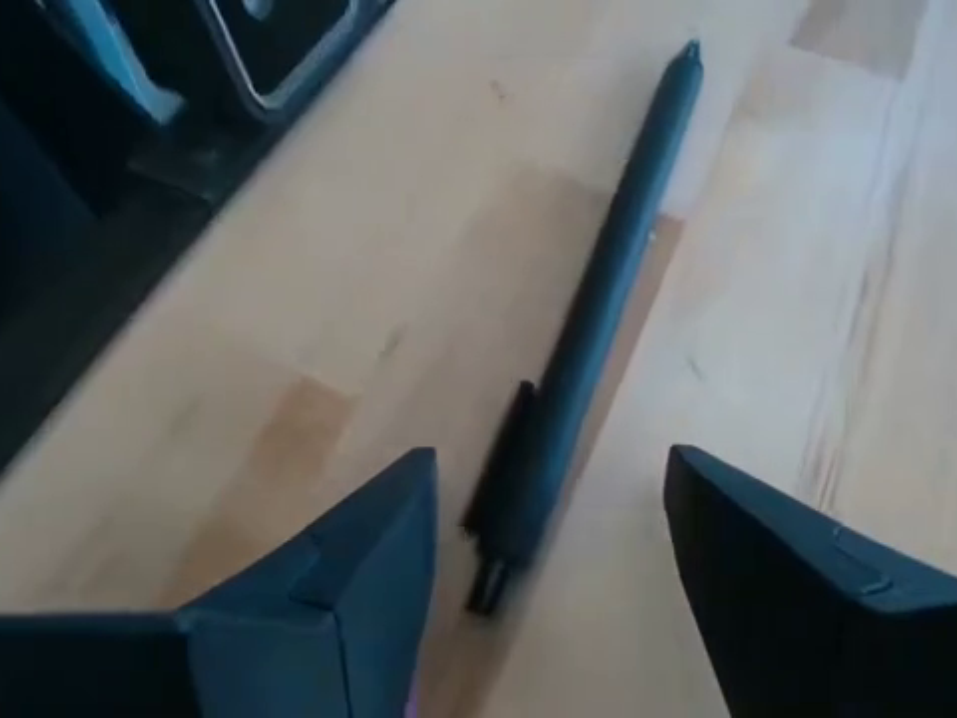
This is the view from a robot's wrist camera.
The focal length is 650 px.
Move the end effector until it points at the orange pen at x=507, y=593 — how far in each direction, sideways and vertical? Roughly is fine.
Not in frame
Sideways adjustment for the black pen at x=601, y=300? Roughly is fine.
1 cm to the right
